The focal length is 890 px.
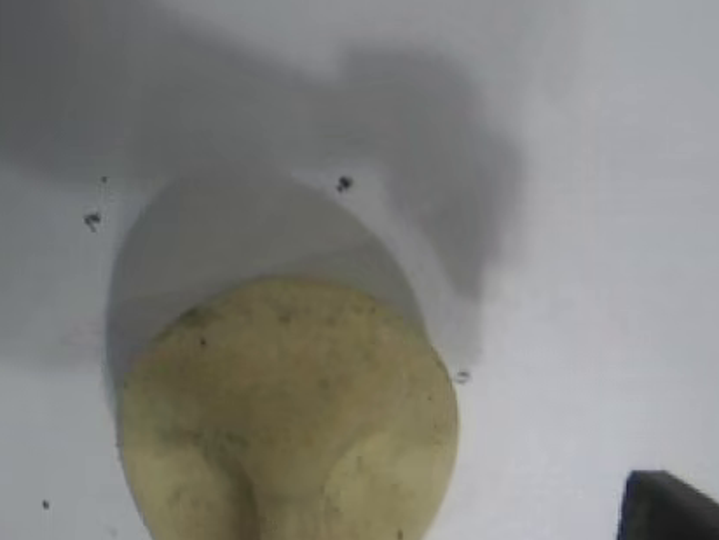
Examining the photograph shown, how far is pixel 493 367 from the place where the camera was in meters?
0.163

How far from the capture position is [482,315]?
161mm

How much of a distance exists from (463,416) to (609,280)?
0.116ft

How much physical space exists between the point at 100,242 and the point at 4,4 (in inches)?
1.64

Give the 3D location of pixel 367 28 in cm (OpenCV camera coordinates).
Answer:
(0.1, -4.0, 15.2)

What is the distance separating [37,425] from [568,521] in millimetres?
99

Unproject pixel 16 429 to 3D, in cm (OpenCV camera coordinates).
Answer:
(-6.2, 2.9, 15.7)

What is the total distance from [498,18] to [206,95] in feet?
0.166

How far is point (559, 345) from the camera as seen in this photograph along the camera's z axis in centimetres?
16.4

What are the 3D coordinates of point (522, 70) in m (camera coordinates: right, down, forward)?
(0.027, -0.034, 0.156)

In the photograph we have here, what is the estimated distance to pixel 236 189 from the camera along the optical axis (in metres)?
0.154

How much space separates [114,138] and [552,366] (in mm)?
87

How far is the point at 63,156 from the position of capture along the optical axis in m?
0.151

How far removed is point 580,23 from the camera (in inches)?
6.13

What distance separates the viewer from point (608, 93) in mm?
158

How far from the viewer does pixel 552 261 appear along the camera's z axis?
6.35 inches

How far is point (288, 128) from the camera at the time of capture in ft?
0.503
